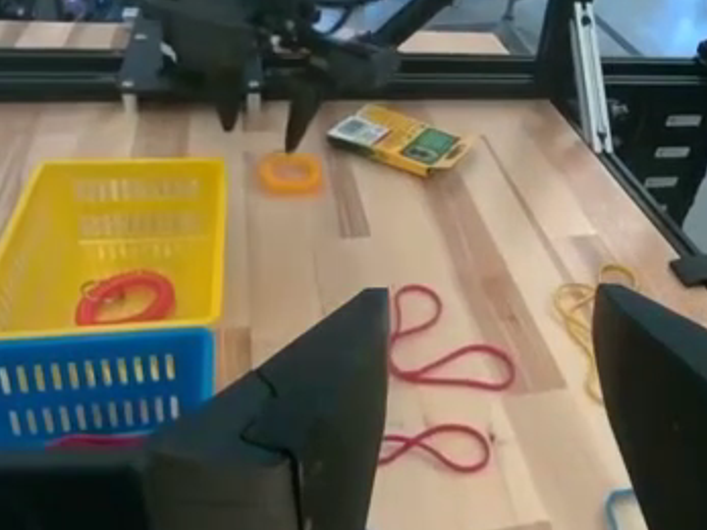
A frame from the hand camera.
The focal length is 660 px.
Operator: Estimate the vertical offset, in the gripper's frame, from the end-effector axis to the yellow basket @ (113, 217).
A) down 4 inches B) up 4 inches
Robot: A
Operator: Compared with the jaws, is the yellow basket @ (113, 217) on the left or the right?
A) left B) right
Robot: A
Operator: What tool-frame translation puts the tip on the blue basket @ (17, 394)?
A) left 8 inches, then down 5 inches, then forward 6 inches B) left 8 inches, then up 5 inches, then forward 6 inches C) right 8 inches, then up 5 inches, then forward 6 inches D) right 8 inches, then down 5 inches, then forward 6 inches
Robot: A
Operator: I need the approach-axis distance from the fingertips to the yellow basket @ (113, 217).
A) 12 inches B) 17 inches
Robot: A
